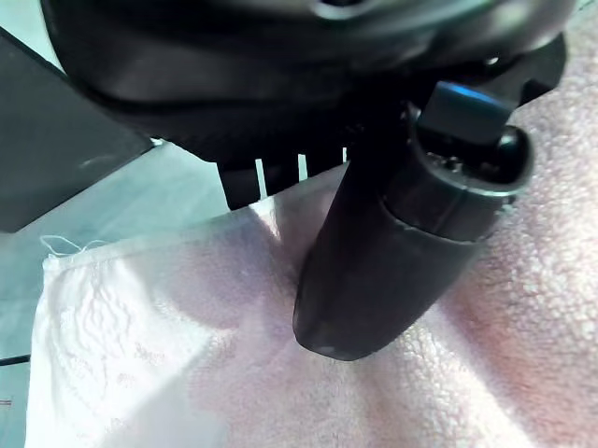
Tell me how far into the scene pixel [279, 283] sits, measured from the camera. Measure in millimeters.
Approx. 103 mm
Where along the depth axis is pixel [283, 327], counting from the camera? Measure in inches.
Approx. 4.0 in
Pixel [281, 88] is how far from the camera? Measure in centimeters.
Approx. 5.4 cm
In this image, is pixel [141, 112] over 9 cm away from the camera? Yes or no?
No
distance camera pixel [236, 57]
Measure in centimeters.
Approx. 4.7 cm
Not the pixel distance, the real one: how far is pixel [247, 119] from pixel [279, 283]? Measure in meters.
Approx. 0.059 m
